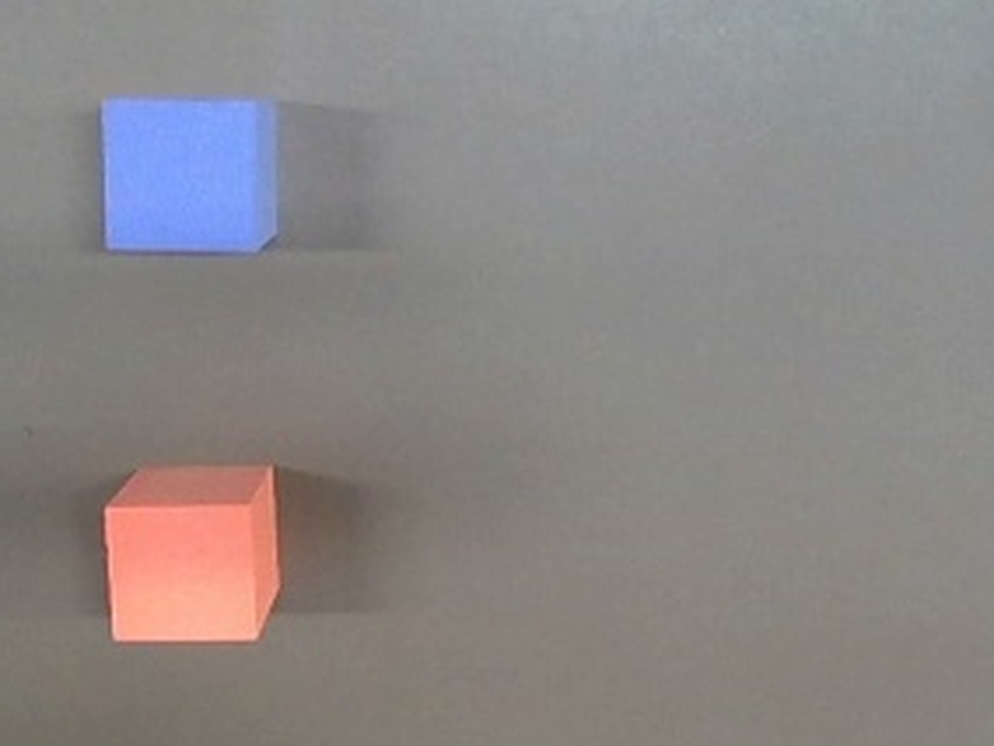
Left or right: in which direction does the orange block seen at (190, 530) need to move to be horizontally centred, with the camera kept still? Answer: right
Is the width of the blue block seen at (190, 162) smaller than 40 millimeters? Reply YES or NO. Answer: NO
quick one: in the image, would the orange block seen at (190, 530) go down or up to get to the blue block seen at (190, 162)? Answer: up
